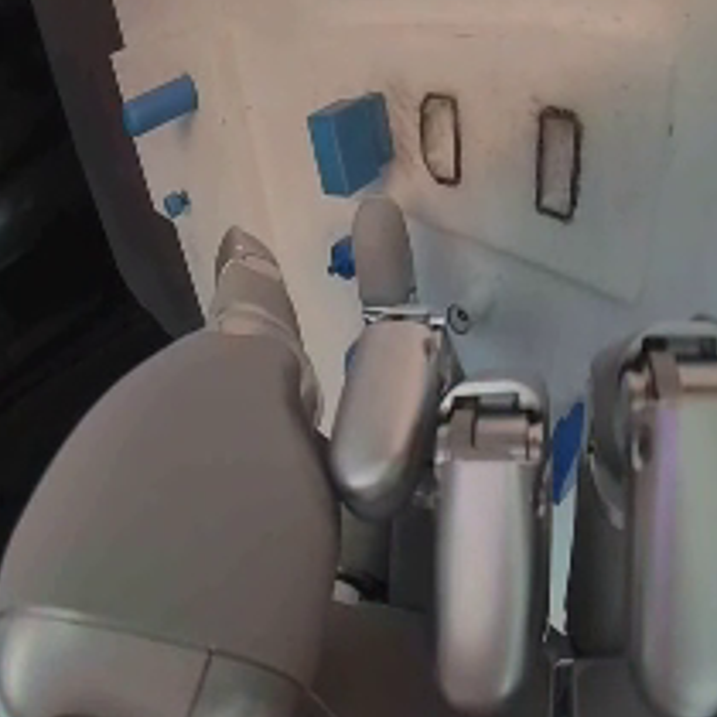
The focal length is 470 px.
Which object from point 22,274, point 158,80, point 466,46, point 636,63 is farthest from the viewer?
point 22,274

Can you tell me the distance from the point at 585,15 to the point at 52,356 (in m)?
1.14

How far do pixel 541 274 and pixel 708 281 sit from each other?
5.1 centimetres

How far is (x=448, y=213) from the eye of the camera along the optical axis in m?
0.14

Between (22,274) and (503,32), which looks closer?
(503,32)

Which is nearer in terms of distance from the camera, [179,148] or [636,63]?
[636,63]

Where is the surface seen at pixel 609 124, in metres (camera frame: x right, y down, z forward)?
(0.061, -0.043, 0.097)

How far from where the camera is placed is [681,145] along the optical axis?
0.09 metres

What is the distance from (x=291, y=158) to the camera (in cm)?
20.1

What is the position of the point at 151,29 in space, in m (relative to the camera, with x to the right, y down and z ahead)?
(-0.124, -0.162, 0.237)

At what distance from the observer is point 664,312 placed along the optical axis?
0.11 meters

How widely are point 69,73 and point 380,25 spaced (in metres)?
0.46

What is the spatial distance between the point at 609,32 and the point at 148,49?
0.809 ft

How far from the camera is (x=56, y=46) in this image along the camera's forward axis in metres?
0.41

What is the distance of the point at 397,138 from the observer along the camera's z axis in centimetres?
14.4

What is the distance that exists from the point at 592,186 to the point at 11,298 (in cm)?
122.7

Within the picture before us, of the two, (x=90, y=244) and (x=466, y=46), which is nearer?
(x=466, y=46)

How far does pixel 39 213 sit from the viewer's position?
915mm

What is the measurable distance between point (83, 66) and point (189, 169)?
241 millimetres

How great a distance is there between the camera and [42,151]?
0.87 metres

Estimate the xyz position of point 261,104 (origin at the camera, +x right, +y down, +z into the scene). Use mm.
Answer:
(-44, -94, 198)

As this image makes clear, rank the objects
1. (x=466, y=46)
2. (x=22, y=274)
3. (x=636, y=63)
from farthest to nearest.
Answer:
(x=22, y=274)
(x=466, y=46)
(x=636, y=63)

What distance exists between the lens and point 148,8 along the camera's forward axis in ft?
0.75
